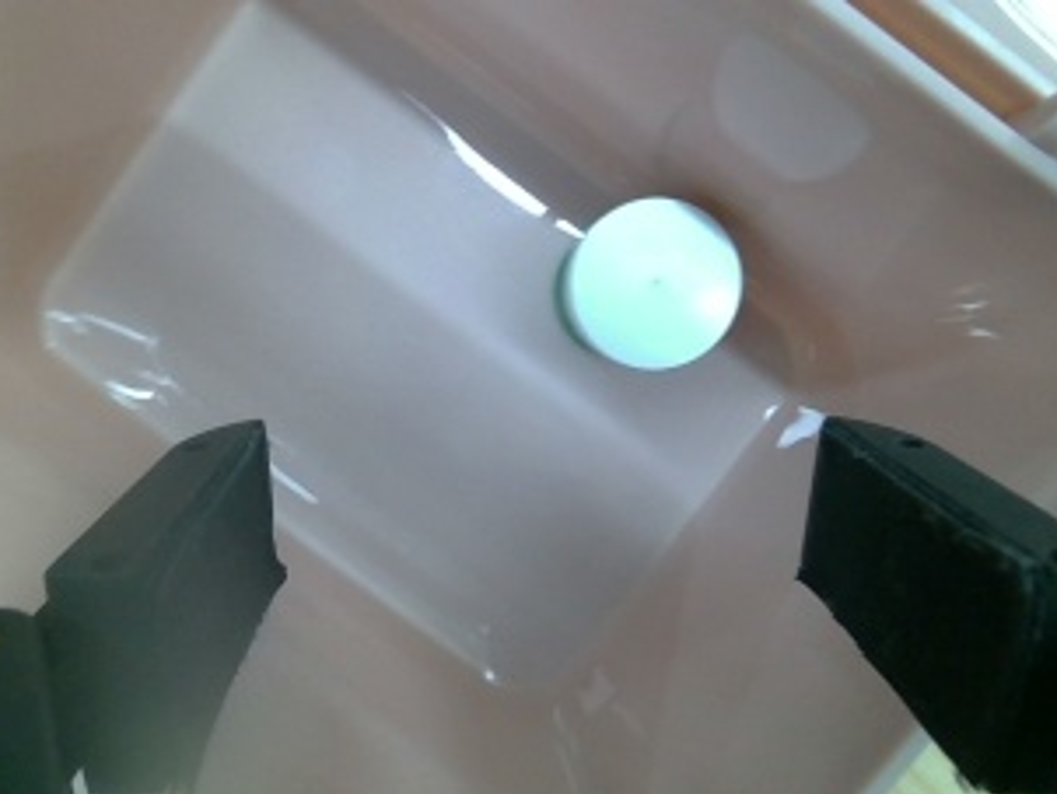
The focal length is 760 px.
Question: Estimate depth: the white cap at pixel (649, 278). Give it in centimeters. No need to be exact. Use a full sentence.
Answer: The camera's distance to the white cap at pixel (649, 278) comes out to 18 centimeters.

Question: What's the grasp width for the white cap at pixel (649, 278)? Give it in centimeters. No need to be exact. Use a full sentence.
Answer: The true width of the white cap at pixel (649, 278) is 4 centimeters.

